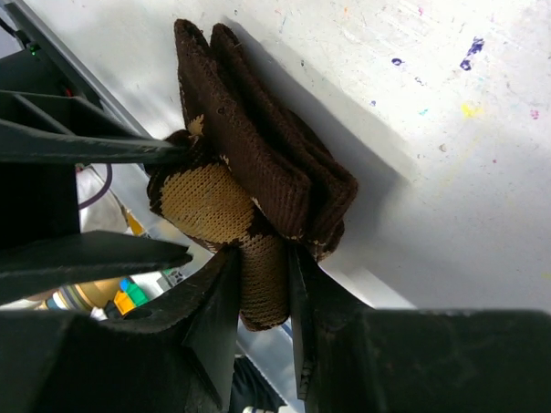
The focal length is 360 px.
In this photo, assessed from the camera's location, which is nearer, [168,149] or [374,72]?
[374,72]

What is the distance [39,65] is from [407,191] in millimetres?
419

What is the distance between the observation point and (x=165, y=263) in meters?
0.125

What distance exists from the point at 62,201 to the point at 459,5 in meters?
0.171

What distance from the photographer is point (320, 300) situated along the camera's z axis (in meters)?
0.082

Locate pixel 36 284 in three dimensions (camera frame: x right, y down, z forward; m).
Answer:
(-0.079, 0.026, 0.119)

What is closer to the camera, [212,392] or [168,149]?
[212,392]

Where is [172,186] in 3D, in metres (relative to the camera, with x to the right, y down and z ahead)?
(-0.037, -0.007, 0.128)

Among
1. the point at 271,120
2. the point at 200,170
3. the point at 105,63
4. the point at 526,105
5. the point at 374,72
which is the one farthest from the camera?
the point at 105,63

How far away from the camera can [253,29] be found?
10.6cm

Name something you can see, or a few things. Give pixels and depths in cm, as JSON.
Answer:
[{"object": "roll", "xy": [254, 211], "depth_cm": 12.7}]

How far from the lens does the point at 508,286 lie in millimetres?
89

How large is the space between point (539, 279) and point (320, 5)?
0.080 m

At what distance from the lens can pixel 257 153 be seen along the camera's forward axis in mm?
105

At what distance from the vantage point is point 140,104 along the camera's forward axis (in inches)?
9.96

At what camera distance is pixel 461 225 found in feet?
0.292

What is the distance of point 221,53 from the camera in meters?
0.112

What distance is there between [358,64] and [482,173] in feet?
0.122
